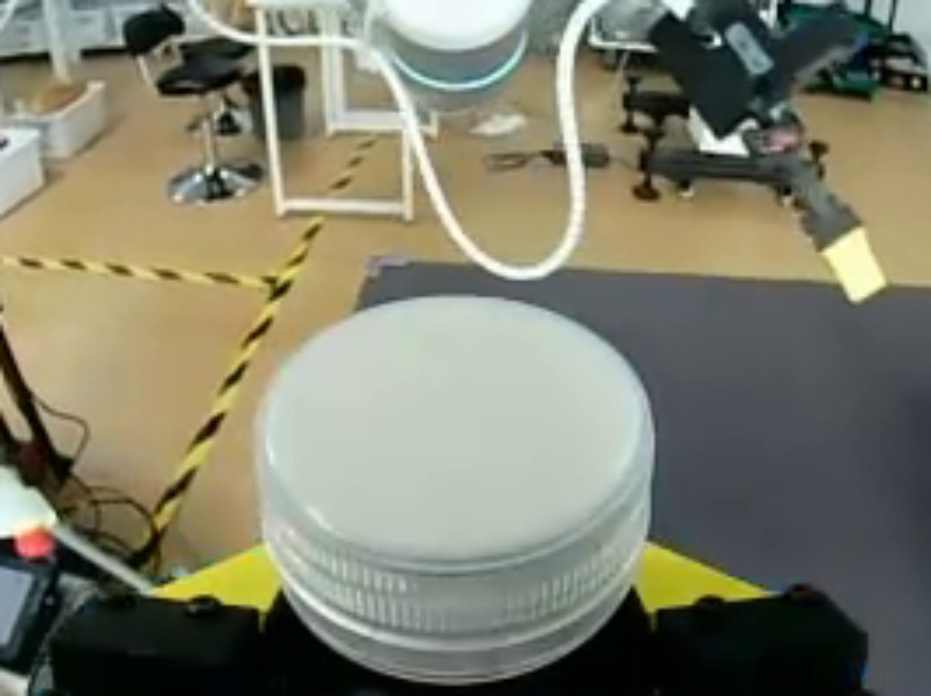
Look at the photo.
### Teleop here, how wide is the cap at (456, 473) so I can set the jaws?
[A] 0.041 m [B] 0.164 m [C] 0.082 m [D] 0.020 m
[A]

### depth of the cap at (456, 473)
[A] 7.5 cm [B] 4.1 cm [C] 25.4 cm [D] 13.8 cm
[A]

